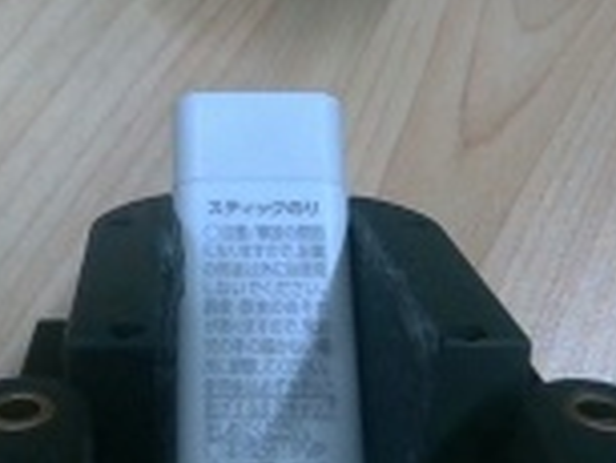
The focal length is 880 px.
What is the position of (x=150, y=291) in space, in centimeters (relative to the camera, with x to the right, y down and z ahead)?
(-1.5, 0.6, 8.3)

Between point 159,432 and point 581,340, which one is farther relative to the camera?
point 581,340

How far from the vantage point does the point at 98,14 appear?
6.84 inches

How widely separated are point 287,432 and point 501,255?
8.2 centimetres

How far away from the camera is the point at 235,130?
3.98 inches

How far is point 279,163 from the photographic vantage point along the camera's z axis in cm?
10.0

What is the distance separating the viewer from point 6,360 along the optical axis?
141mm

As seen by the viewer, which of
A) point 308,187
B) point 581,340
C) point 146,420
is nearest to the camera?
point 146,420

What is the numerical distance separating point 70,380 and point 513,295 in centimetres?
10.0

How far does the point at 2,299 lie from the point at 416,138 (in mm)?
82

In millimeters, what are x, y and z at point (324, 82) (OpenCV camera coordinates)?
(2, -29, 172)

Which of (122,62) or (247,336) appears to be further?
(122,62)

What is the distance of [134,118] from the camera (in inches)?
6.45

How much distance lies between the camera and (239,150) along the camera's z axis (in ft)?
0.33

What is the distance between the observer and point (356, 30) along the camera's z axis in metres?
0.18

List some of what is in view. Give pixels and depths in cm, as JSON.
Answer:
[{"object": "white glue stick", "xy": [263, 428], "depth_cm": 8.8}]

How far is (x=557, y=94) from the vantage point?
177 mm
